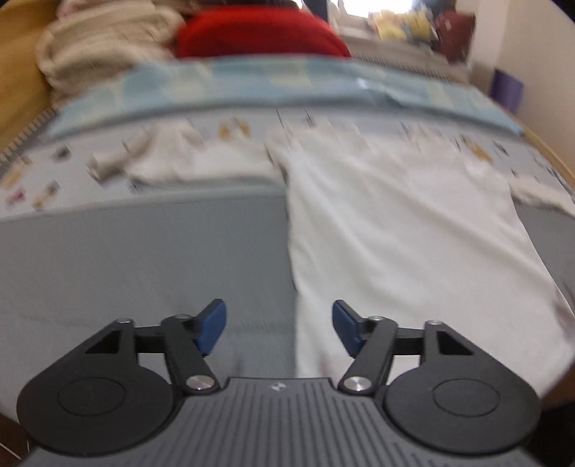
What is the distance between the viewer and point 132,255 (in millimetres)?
286

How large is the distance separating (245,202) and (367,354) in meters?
0.297

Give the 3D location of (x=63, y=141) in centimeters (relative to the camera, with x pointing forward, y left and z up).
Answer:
(52.9, 61.9, 28.3)

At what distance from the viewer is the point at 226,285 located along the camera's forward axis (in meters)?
0.265

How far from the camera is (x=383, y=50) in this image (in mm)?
1080

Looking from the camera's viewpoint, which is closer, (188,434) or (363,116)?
(188,434)

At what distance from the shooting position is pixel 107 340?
0.075 meters

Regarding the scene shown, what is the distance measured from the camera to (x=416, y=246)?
0.295 m

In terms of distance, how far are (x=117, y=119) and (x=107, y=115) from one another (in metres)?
0.049

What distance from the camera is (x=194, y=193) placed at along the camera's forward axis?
0.357m

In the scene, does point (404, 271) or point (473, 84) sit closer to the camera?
point (404, 271)

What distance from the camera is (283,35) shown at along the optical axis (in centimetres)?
63.9

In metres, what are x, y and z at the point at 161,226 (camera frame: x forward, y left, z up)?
(0.318, 0.152, 0.019)

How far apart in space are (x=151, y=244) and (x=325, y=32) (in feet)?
2.675

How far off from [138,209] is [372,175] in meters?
0.354

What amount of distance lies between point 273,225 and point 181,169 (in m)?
0.199

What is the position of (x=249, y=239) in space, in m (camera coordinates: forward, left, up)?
(0.306, 0.036, 0.002)

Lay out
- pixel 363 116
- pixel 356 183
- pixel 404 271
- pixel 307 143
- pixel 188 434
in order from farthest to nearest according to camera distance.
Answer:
pixel 363 116 > pixel 307 143 > pixel 356 183 > pixel 404 271 > pixel 188 434

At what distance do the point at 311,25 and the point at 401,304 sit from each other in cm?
83.5

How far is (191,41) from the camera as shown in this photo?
0.621 m

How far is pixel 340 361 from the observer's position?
0.207 m

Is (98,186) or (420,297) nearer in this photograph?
(420,297)

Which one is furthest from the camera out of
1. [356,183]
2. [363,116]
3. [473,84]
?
[473,84]
